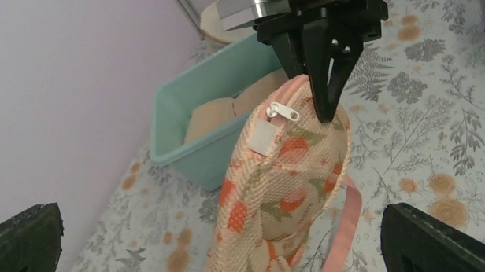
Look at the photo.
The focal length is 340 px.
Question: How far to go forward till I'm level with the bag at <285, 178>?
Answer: Approx. 13.6cm

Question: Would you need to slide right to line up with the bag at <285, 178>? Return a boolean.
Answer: True

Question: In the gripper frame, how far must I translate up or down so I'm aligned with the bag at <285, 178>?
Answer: Down 9.1cm

